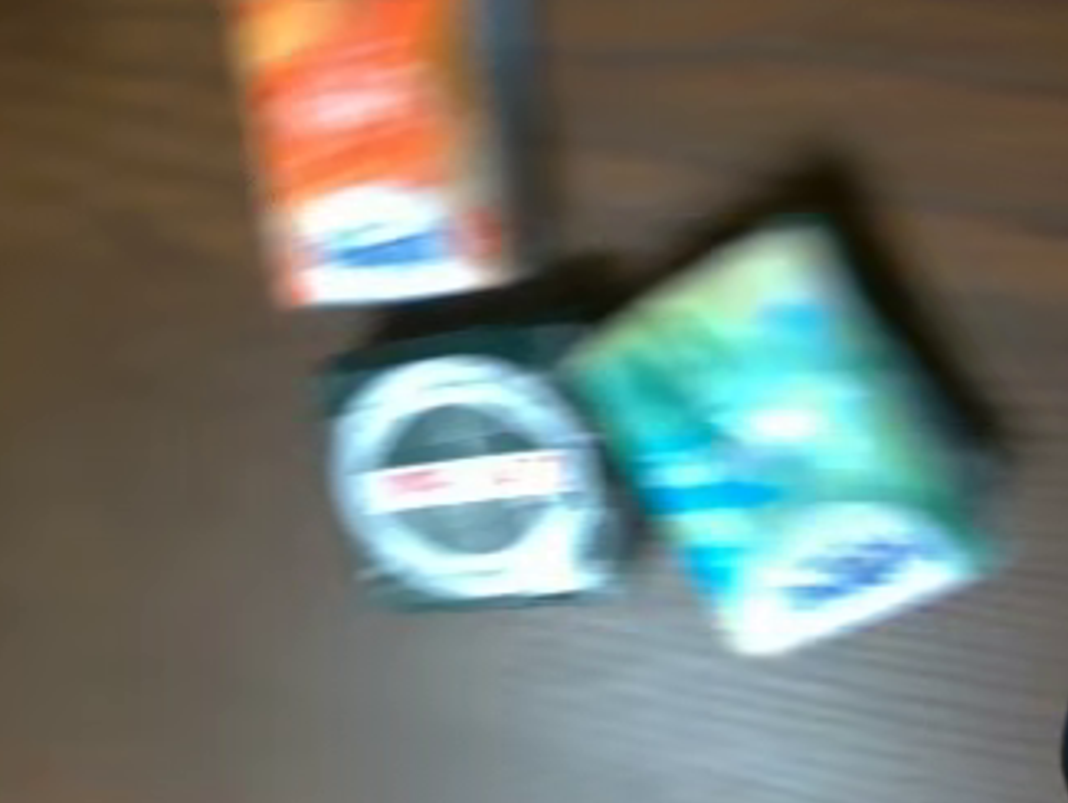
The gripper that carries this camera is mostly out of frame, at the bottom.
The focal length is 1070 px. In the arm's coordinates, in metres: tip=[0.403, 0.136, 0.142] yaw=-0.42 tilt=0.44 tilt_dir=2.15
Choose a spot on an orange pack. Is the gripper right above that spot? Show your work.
Orange pack: at (365, 24)
Going straight down, the gripper lands at: (729, 448)
Error right in the image: about -0.075 m
Error up in the image: about 0.082 m
Image right, in the arm's axes = (cos(yaw), sin(yaw)) = (cos(-0.42), sin(-0.42)) = (0.913, -0.408)
Image up, in the arm's axes = (-sin(yaw), cos(yaw)) = (0.408, 0.913)
Move = error right * image right + error up * image up = -0.075 * (0.913, -0.408) + 0.082 * (0.408, 0.913) = (-0.035, 0.105) m
Target = tip + move = (0.403, 0.136) + (-0.035, 0.105) = (0.368, 0.241) m
Distance to move = sqrt((-0.035)^2 + 0.105^2) = 0.111 m
Lined up (within 0.02 m)? 0.111 >= 0.02, so no
